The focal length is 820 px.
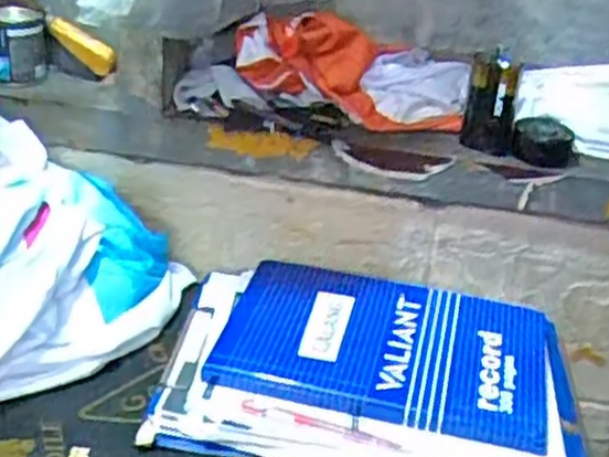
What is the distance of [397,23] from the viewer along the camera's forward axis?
0.781m

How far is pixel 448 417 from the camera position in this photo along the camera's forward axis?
0.665 metres

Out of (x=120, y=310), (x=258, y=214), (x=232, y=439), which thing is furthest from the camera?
(x=258, y=214)

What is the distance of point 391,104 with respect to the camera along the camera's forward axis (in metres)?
0.791

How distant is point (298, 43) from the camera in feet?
2.564

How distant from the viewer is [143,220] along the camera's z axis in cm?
83.1

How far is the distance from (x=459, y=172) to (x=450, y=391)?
19.9 centimetres

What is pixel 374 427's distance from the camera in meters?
0.657

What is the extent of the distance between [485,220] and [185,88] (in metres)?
0.315

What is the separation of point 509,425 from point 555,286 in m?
0.196

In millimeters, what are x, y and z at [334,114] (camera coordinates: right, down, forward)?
(29, -111, 793)

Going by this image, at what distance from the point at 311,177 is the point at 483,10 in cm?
22.6

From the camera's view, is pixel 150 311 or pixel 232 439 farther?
pixel 150 311

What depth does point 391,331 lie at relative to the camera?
750 mm

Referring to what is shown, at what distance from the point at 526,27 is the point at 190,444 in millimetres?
479

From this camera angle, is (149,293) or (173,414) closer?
(173,414)

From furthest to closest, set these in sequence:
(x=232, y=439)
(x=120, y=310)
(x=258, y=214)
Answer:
(x=258, y=214)
(x=120, y=310)
(x=232, y=439)

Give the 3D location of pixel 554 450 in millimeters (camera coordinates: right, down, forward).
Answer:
(199, 177, 651)

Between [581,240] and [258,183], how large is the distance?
0.316 meters

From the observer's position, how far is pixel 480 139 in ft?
2.458

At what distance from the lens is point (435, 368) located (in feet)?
2.336

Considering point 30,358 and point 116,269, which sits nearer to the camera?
point 30,358

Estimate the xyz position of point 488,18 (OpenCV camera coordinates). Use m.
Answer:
(0.173, -0.198, 0.760)
